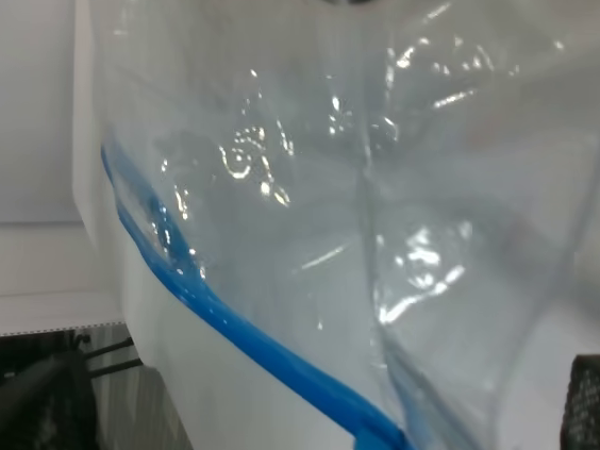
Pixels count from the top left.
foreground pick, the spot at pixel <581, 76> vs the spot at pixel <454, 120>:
the spot at pixel <581, 76>
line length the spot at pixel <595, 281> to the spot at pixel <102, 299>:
161.4 cm
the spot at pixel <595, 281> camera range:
14.8 cm
